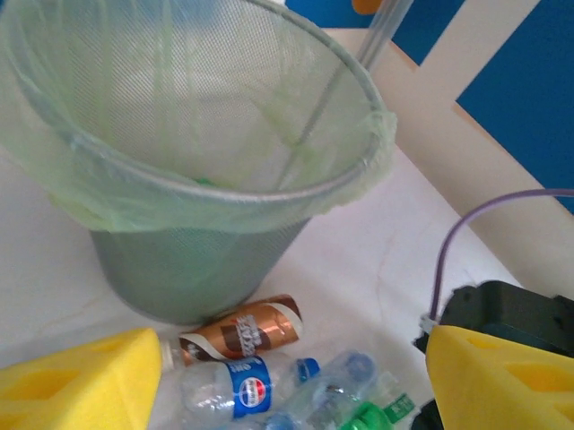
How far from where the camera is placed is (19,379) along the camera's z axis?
0.220ft

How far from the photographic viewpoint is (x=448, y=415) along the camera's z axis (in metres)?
0.08

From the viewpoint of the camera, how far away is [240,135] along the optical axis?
1.474 feet

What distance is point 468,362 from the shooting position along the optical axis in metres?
0.07

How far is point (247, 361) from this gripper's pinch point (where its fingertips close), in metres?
0.30

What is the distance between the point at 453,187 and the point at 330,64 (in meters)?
0.53

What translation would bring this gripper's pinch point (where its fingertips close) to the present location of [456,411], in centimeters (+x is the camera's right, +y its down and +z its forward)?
(3.7, 1.0, -1.5)

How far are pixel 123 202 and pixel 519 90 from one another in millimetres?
689

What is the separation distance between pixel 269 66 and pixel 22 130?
0.846 ft

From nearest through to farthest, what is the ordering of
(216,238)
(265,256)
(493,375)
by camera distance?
(493,375) → (216,238) → (265,256)

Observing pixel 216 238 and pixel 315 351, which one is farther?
pixel 315 351

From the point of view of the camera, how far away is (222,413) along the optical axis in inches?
13.11

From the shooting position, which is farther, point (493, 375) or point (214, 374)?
point (214, 374)

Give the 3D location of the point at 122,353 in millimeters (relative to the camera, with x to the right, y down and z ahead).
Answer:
(-36, 30, 76)

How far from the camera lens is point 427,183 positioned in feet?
2.41

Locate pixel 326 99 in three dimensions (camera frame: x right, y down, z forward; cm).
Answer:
(3.9, -11.5, 35.3)

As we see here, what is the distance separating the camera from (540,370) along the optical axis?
0.07 m

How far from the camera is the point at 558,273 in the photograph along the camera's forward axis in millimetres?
645

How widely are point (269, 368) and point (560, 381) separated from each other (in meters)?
0.34

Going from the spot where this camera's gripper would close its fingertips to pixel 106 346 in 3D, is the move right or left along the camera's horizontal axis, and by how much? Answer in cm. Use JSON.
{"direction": "left", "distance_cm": 4.4}

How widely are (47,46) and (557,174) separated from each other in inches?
28.78

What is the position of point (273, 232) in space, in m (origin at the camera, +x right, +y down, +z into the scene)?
(-0.010, 0.013, 0.257)

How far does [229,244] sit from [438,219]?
539 millimetres

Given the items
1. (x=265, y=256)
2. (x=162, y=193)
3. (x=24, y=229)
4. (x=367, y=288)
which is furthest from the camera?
(x=367, y=288)

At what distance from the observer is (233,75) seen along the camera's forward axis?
395 millimetres

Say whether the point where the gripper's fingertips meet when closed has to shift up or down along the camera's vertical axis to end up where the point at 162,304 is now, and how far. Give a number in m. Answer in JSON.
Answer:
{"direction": "down", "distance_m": 0.057}

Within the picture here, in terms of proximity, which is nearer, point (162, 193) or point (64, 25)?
point (162, 193)
